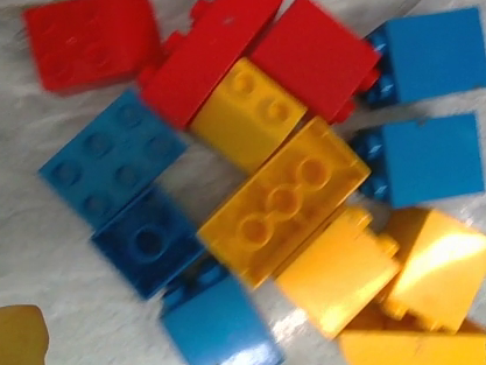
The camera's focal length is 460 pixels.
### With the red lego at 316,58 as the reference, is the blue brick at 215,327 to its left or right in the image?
Left

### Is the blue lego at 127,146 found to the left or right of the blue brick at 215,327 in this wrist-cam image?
Left

